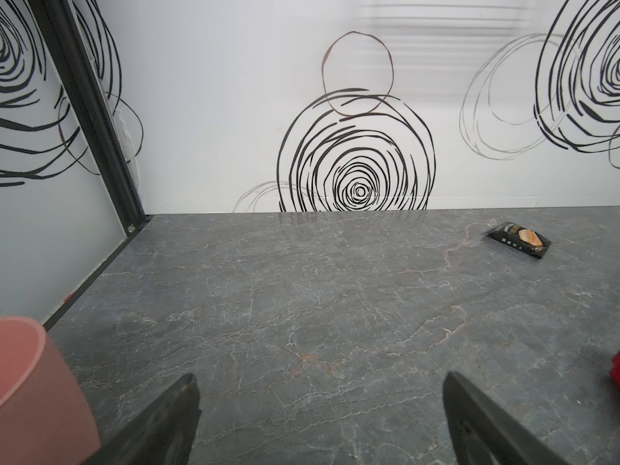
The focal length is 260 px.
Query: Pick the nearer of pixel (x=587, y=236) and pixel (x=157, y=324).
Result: pixel (x=157, y=324)
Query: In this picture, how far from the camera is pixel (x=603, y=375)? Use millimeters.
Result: 225
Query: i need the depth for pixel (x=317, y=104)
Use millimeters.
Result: 453
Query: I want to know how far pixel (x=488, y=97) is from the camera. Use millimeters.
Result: 451
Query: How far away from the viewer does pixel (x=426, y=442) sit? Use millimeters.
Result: 188
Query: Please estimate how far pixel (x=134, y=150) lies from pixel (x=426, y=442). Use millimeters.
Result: 564
